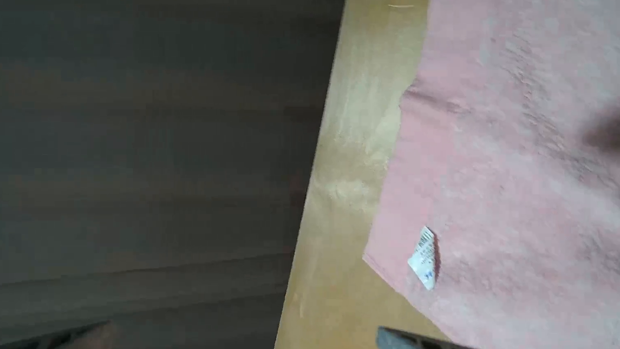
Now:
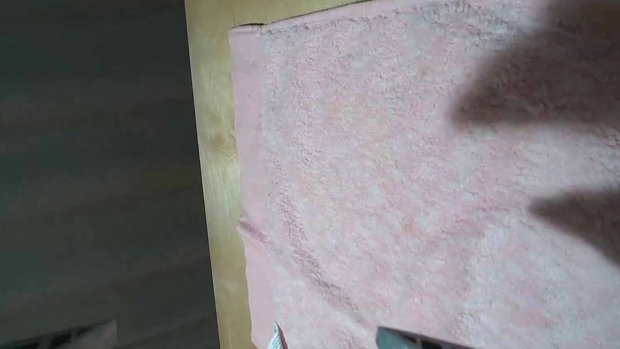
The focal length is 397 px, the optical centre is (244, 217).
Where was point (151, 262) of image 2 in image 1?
[198, 184]
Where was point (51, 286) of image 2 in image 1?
[89, 186]
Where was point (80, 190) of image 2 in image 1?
[143, 85]
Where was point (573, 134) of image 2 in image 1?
out of view
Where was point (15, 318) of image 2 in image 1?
[43, 212]
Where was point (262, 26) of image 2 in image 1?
out of view
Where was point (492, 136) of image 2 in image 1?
out of view
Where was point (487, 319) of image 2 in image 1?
out of view
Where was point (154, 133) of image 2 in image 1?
[235, 40]
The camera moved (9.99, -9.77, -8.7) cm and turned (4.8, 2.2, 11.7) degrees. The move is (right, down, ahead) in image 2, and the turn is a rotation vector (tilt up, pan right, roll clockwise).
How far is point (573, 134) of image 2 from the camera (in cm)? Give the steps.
Same point in image 1: out of view, so can't triangulate
Depth ~ 12.0 cm
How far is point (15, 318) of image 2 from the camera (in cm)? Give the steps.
Same point in image 1: (43, 212)
Lens distortion: too large to triangulate
Depth ~ 100.2 cm
